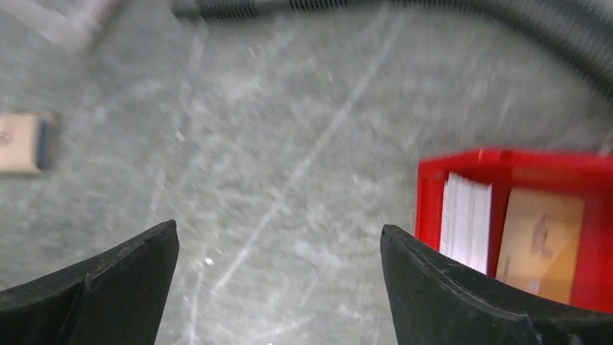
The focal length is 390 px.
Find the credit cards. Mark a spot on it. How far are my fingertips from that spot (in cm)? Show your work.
Where the fingertips would meet: at (276, 231), depth ≈ 14.9 cm
Credit cards: at (467, 220), depth ≈ 28.2 cm
Ahead = object depth - fingertip depth = 28.2 - 14.9 = 13.3 cm
Right of the fingertips ≈ 13.5 cm
Down from the fingertips ≈ 0.9 cm
Straight-line distance = √(ahead² + right² + down²) = √(13.3² + 13.5² + 0.9²) = 19.0 cm
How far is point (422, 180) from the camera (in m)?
0.316
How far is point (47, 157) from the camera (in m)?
0.488
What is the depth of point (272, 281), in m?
0.375
